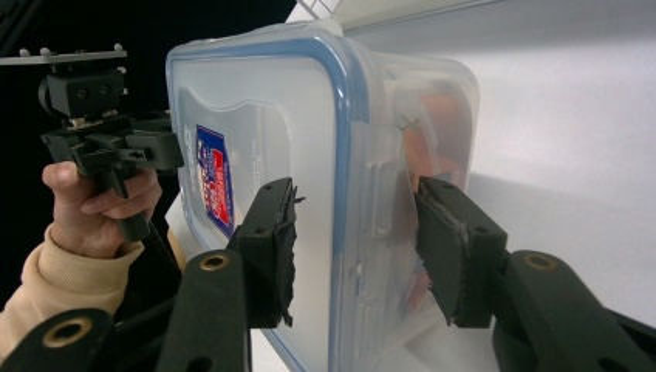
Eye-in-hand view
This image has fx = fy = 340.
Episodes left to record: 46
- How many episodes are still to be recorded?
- 46 episodes
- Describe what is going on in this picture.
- Two dark gripper fingers are positioned around the edge of a clear plastic container with a blue-rimmed lid and a red and blue label, with something orange inside. On the left, a hand in a cream sleeve holds another black device against a dark background. A pale, plain surface fills the right side.
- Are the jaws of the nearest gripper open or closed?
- They are open, with a clear gap between them.
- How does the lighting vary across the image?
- The right side is bright and pale, while the upper left background is almost black.
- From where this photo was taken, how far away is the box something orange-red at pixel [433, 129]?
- That's 3.8 in.
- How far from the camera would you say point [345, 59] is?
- Somewhere near 3.1 in.
